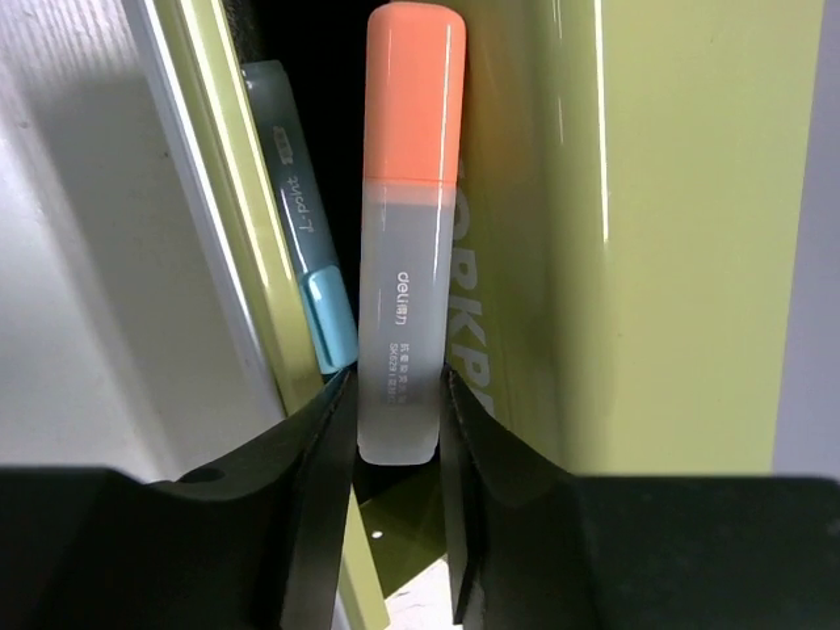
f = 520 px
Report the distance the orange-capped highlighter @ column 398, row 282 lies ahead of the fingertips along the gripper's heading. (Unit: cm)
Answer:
1.1 cm
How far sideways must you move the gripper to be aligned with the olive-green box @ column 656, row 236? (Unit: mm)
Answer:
right: 70 mm
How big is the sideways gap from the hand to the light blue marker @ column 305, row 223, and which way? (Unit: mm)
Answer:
left: 36 mm
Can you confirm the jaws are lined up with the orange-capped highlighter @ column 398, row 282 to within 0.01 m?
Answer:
no
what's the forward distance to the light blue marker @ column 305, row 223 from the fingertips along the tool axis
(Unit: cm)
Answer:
6.5 cm
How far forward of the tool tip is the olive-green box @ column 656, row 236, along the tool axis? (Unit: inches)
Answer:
1.0 in
